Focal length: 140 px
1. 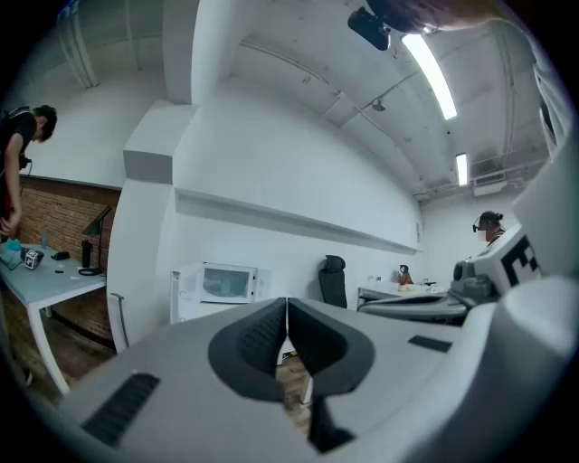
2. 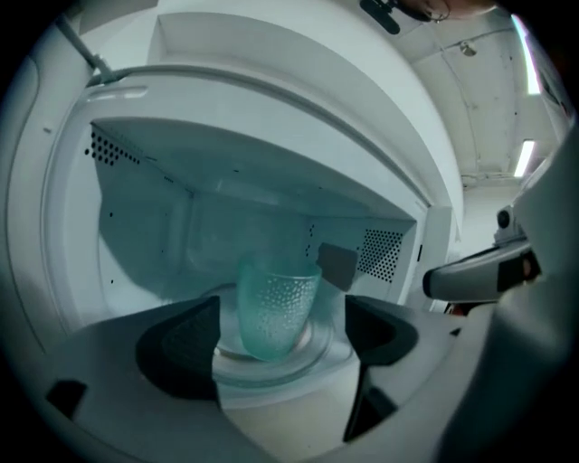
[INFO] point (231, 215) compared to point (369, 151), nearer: point (231, 215)
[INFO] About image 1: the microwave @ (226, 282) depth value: 0.78 m
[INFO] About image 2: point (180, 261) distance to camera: 0.24 m
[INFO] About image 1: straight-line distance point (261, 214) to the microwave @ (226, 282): 0.65 m
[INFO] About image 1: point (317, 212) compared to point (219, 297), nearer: point (219, 297)
